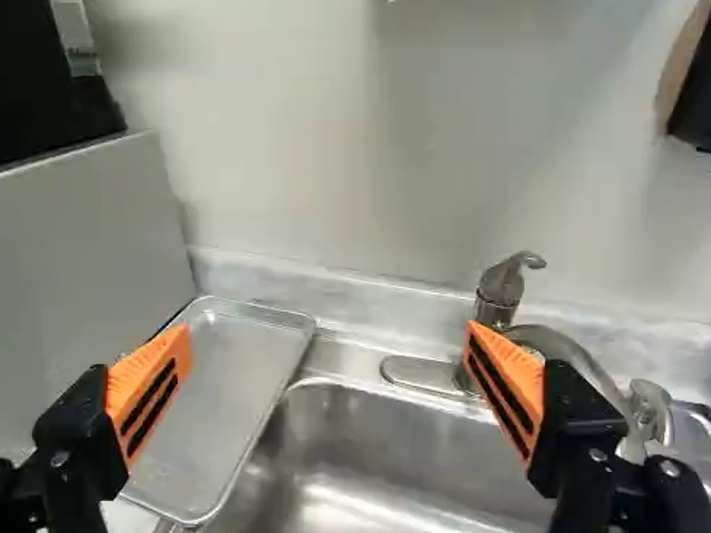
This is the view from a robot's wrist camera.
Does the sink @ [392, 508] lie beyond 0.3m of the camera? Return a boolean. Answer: true
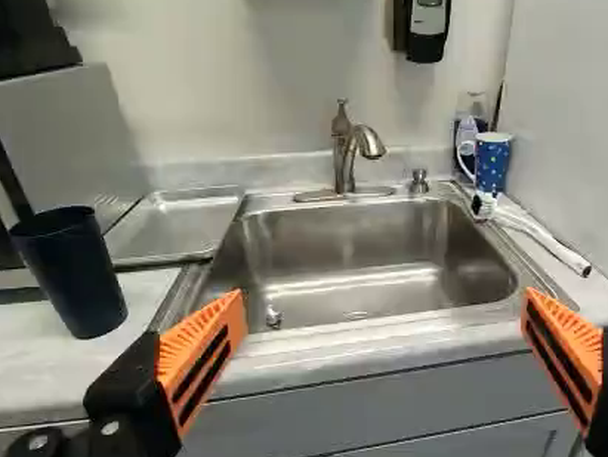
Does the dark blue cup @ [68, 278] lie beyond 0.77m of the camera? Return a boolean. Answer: false
